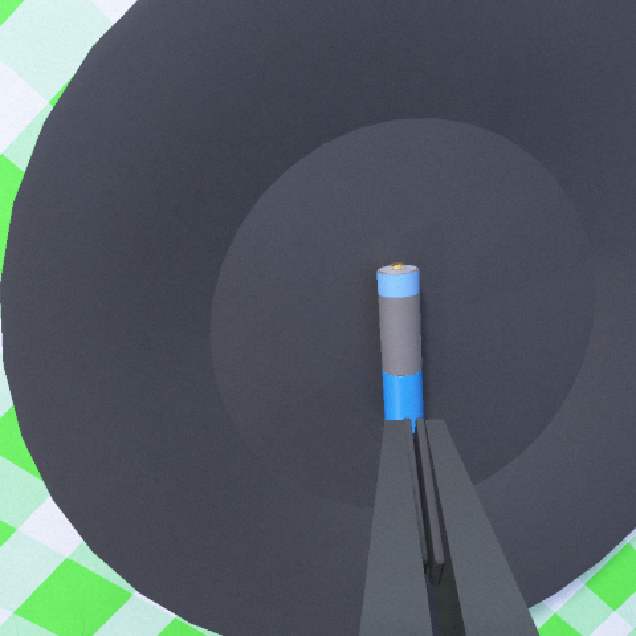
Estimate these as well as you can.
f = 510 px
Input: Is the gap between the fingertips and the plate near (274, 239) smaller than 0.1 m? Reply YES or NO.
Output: YES
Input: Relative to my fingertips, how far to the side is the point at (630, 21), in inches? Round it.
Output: From here, 2 in to the right.
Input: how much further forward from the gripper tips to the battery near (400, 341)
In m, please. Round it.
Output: 0.02 m along the approach axis.
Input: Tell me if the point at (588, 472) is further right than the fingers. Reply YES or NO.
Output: YES
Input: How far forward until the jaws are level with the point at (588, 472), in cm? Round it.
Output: 2 cm forward.
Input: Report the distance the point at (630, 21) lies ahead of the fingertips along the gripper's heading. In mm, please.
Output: 62 mm forward.
